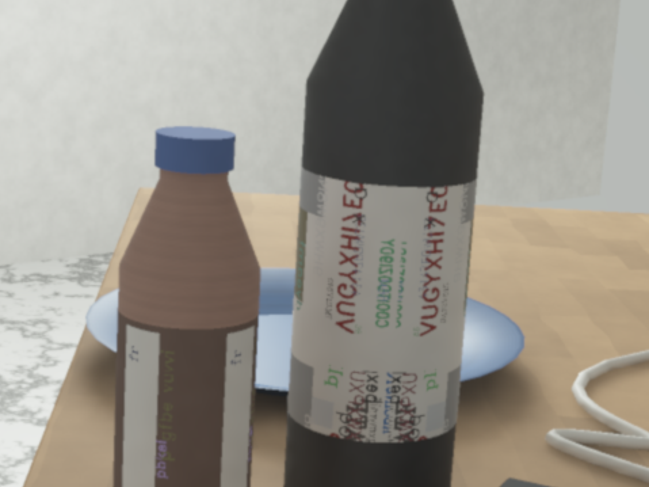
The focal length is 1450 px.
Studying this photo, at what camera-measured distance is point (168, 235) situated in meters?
0.54

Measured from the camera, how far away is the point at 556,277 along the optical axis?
1.09m

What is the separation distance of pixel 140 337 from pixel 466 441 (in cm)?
24.2

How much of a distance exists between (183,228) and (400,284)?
103 mm

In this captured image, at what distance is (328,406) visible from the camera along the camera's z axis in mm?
617

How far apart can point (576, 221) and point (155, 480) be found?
2.641 feet

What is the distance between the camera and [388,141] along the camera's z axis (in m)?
0.59

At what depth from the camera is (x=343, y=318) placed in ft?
1.99

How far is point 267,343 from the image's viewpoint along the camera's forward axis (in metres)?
0.87

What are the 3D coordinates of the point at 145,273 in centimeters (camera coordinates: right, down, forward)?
(-6.6, 1.1, 54.4)

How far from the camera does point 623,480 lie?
2.274 feet

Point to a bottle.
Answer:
(186, 369)

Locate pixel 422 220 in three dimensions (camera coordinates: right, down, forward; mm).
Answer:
(40, -9, 595)

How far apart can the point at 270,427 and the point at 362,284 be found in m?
0.17

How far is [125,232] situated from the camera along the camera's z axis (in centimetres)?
115.0
